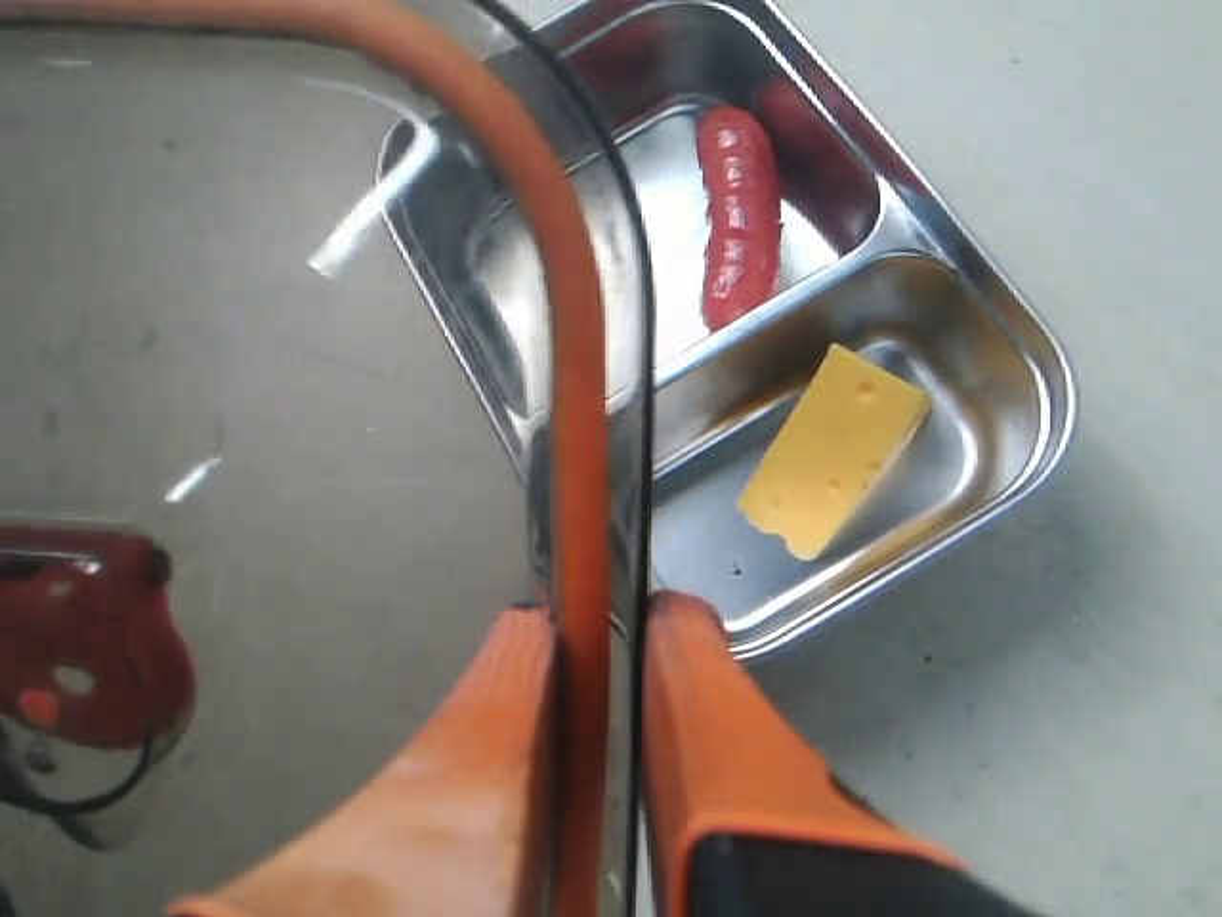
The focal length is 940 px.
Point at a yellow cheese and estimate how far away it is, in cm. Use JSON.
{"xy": [850, 425], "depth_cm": 29.5}
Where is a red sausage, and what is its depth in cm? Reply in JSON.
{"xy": [736, 157], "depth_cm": 35.0}
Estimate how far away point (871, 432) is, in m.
0.293
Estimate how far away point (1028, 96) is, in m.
0.356
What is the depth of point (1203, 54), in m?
0.348
